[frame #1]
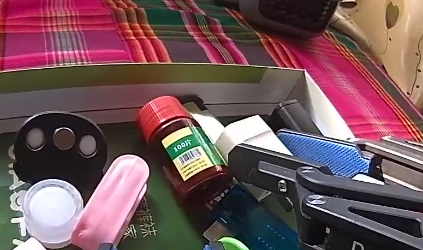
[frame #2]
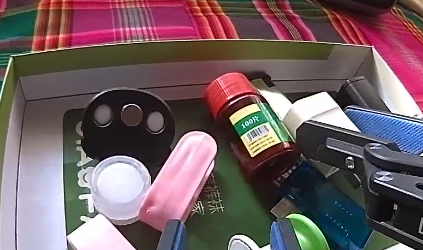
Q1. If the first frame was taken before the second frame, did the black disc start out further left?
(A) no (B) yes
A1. (B)

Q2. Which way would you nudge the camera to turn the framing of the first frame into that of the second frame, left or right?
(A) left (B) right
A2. (A)

